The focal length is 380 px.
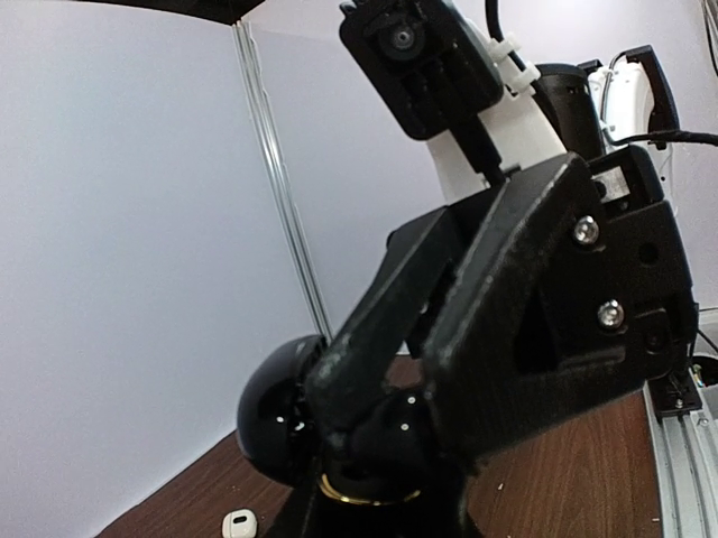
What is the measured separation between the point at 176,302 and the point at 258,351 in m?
0.226

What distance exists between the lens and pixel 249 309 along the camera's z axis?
0.807 metres

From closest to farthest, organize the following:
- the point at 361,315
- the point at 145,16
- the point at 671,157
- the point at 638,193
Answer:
1. the point at 361,315
2. the point at 638,193
3. the point at 671,157
4. the point at 145,16

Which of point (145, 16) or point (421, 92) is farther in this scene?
point (145, 16)

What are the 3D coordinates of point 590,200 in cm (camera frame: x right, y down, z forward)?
(5.3, -1.9, 7.8)

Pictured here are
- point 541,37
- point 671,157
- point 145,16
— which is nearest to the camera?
point 671,157

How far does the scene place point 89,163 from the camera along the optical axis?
519 millimetres

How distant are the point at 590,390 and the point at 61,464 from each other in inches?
26.63

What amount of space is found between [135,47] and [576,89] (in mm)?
839

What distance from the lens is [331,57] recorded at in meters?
0.766

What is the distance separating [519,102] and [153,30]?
2.927 ft

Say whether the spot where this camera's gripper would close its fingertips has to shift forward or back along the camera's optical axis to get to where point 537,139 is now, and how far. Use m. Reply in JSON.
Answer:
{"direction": "forward", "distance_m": 0.021}

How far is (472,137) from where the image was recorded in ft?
0.371

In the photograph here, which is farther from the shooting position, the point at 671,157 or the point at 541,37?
the point at 541,37

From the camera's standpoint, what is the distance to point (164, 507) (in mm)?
466

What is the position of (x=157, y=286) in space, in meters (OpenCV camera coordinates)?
(-0.388, 0.009, 0.623)

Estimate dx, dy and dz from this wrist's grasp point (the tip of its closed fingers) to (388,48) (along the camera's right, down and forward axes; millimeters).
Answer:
(5, -124, 7)

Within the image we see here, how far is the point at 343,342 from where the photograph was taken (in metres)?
0.061

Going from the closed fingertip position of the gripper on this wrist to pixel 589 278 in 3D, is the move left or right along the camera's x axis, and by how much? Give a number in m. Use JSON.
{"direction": "right", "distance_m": 0.052}

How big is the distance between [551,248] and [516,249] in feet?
0.040

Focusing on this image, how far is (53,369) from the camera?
433mm

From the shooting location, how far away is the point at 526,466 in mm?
393

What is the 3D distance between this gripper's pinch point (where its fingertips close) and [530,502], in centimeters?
35.4

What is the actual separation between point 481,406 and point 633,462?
44.6 cm

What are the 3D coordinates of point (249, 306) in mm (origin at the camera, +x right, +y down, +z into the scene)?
(-263, 56, 808)

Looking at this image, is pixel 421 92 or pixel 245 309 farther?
pixel 245 309

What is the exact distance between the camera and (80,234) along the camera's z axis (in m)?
0.502
